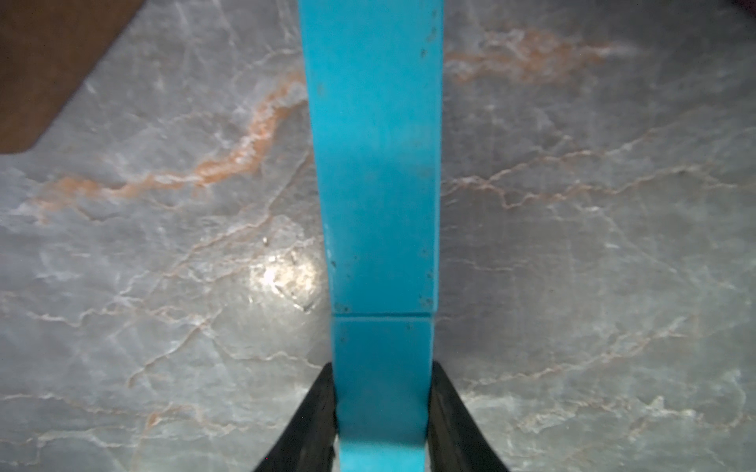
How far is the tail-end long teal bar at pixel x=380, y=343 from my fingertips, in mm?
27 mm
